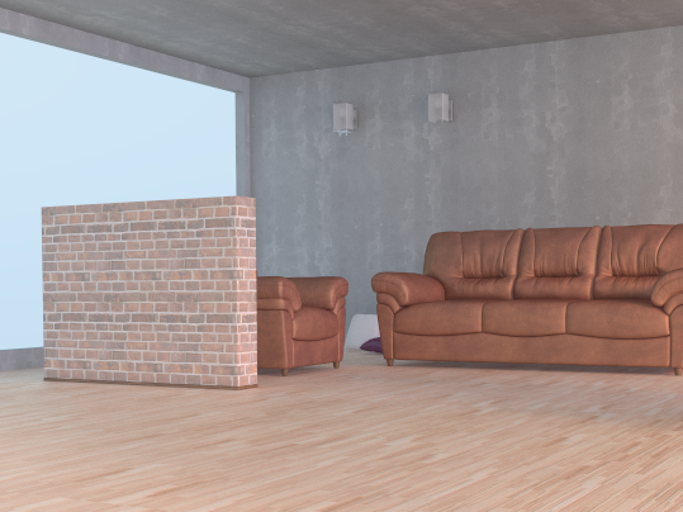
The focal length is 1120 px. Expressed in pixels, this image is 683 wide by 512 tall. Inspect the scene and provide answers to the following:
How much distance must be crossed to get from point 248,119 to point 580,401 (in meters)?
5.68

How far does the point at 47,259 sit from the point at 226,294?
4.32 ft

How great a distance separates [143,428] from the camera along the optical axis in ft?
14.6

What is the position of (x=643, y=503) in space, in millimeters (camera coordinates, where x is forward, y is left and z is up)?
(2917, -778, -641)

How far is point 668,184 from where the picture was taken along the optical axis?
8.64m

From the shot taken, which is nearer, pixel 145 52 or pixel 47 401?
pixel 47 401

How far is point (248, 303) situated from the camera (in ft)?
20.3

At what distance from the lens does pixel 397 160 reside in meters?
9.70

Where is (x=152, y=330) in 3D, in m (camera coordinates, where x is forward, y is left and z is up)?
(6.36, 1.08, -0.42)

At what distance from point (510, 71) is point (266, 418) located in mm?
5252

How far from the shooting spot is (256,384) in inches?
246

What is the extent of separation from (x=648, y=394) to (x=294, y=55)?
4.78 meters

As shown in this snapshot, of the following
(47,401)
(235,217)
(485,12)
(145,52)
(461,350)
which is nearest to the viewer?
(47,401)

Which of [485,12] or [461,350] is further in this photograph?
[485,12]

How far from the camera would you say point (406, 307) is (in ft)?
25.4

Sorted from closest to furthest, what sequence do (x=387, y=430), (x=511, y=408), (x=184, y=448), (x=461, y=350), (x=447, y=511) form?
(x=447, y=511), (x=184, y=448), (x=387, y=430), (x=511, y=408), (x=461, y=350)

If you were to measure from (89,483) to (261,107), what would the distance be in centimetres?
741

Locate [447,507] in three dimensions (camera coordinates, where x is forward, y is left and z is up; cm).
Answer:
(286, -27, -64)

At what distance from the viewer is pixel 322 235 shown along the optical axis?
32.9ft

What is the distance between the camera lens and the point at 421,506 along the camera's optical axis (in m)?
2.88

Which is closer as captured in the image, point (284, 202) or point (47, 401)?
point (47, 401)

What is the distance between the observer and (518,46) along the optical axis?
30.2 feet

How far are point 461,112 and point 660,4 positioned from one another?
1.96 m
